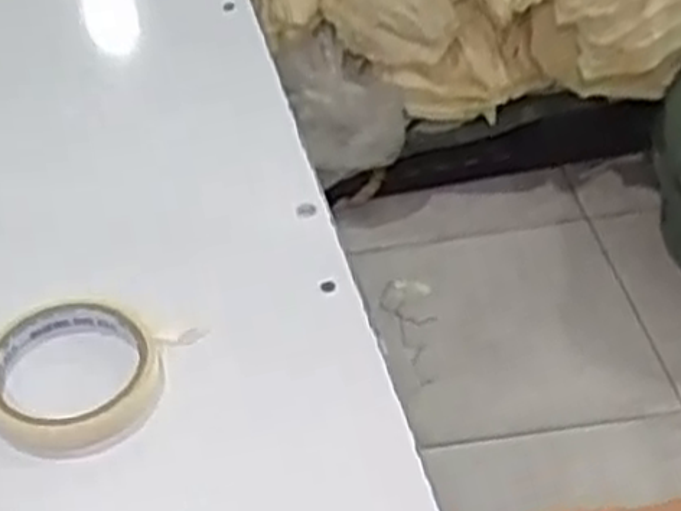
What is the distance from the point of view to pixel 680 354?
1.538 metres

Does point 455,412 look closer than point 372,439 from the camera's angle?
No

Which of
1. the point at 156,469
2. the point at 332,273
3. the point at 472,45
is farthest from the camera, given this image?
the point at 472,45

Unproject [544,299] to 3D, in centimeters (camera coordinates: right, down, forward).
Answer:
(29.4, 6.5, 161.0)

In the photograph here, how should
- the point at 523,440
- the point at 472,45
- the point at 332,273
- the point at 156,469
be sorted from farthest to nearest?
the point at 472,45 > the point at 523,440 > the point at 332,273 > the point at 156,469

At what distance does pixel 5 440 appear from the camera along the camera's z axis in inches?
19.91

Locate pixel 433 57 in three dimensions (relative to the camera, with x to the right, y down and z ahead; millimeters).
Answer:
(141, -305, 1706)

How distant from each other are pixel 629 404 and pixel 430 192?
515 millimetres

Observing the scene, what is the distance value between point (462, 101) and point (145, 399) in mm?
1315

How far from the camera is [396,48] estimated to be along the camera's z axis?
67.50 inches

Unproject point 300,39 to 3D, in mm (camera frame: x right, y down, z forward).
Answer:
(-67, -355, 1805)

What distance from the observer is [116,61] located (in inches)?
55.60

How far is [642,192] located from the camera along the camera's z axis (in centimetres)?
182.0

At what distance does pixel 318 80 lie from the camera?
5.445 feet

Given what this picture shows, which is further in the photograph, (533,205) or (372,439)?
(533,205)

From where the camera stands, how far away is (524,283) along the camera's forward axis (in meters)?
1.649

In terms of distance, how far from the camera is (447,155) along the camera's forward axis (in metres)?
1.823

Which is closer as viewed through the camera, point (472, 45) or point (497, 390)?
point (497, 390)

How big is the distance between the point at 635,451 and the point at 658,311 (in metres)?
0.265

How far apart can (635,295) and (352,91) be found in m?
0.518

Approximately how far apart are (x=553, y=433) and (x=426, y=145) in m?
0.562

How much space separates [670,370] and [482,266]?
319 mm

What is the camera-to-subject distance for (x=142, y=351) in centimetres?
55.0
